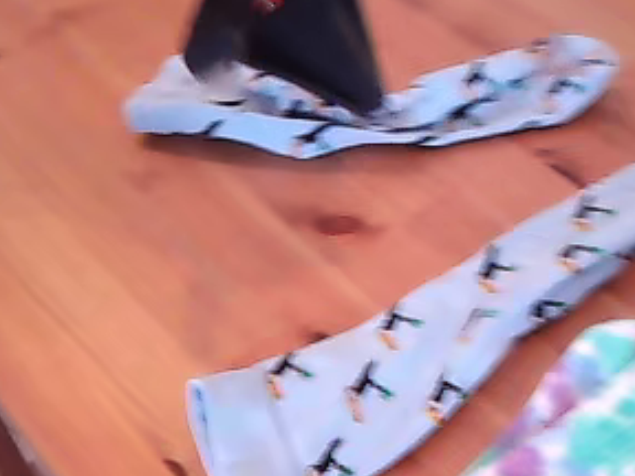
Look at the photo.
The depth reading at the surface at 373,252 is 0.536 m.
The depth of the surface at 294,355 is 0.474 m.
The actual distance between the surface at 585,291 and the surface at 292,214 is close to 0.165 m.
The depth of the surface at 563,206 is 0.535 m.
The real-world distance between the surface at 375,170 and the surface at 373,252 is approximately 0.064 m.
